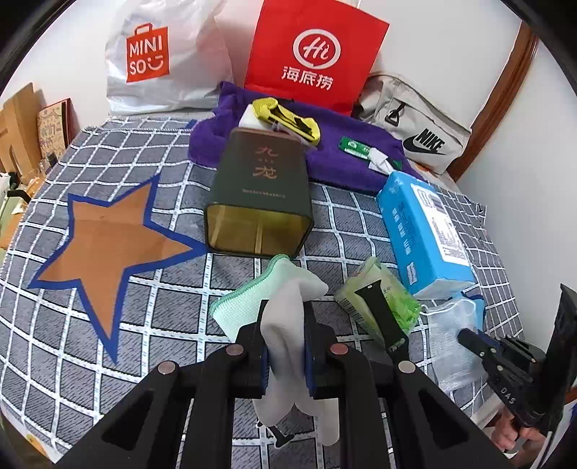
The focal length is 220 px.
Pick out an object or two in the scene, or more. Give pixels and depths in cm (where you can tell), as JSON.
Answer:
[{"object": "mint-green cloth", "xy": [249, 292]}, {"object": "purple towel", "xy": [342, 159]}, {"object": "black strap", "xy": [375, 307], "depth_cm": 17.6}, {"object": "dark green tin", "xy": [260, 192], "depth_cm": 15.4}, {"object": "green wipes pack", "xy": [393, 303], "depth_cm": 18.2}, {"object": "checked bedspread", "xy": [172, 289], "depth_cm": 15.9}]

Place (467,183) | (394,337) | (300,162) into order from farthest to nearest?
(467,183) > (300,162) > (394,337)

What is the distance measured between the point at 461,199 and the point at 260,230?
0.56 metres

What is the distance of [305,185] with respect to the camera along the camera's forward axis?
6.82 inches

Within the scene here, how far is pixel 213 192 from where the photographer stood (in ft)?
0.48

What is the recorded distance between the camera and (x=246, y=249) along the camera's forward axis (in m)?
0.19

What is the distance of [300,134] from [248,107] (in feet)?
0.35

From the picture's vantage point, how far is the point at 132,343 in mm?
126

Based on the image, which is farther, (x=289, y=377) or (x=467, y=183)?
(x=467, y=183)

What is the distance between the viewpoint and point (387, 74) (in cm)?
31.9

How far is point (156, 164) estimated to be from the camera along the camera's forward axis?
0.23m

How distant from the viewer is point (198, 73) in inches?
9.86

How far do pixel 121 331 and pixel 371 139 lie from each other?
1.638 feet

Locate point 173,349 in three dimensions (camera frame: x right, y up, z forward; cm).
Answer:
(-8.0, -7.1, 13.4)

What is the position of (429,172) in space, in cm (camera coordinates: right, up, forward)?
(36.8, 19.9, 45.2)

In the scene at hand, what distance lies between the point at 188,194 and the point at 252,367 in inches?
7.70

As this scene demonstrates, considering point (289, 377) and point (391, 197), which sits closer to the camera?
point (289, 377)

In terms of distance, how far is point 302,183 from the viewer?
6.79 inches
